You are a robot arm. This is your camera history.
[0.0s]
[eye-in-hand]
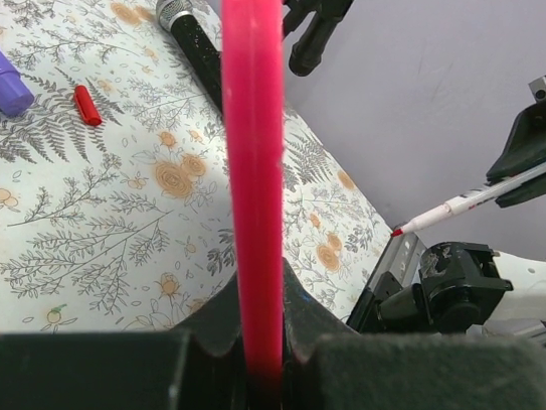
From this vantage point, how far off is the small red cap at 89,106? 35.7 cm
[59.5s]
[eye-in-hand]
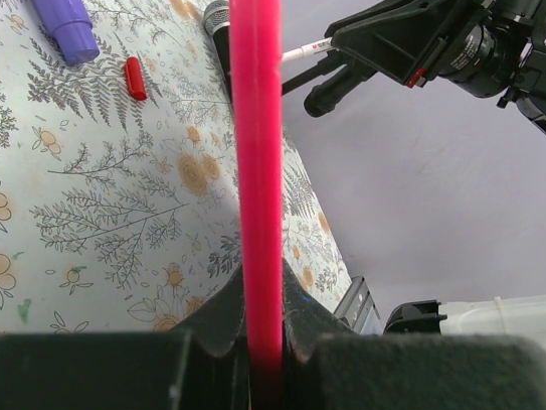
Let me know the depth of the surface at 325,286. 59.7 cm
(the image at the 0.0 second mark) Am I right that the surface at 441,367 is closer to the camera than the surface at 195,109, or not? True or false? true
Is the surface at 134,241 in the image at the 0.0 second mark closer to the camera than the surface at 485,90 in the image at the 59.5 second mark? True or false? true
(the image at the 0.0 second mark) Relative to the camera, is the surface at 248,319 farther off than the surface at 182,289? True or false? false
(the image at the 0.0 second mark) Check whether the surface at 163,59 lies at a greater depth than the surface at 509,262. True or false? true
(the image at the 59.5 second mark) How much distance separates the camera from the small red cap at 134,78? 35.5 cm
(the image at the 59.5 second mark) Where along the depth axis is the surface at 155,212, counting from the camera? 32.3 cm
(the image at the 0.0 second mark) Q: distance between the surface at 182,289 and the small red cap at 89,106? 18.7 cm
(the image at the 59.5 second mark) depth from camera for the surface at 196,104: 45.5 cm
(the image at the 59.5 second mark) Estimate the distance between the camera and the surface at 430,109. 69.2 cm
